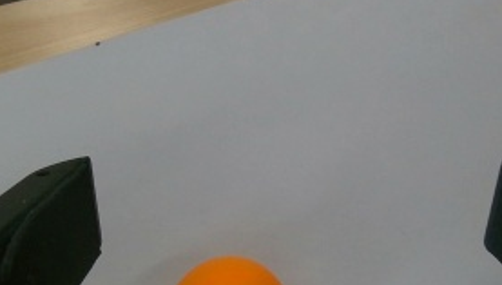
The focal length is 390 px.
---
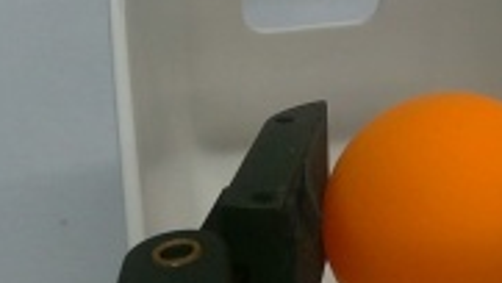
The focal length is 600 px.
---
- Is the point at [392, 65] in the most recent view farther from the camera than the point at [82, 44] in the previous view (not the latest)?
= no
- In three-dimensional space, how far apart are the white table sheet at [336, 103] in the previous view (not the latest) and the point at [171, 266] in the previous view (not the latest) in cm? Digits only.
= 12.8
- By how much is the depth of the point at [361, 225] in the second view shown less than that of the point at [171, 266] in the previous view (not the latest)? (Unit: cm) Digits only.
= 6.5
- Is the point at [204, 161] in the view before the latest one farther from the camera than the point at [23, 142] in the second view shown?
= no
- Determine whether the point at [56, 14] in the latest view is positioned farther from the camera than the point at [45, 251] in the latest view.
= yes
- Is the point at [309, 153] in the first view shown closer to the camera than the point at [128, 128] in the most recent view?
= no
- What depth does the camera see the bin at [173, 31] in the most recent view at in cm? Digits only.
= 18.1
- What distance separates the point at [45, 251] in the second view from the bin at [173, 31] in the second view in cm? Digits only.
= 9.7
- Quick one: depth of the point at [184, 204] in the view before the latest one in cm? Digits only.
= 17.4
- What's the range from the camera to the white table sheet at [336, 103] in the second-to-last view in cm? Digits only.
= 22.4
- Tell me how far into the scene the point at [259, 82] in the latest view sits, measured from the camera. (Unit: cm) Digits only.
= 20.7
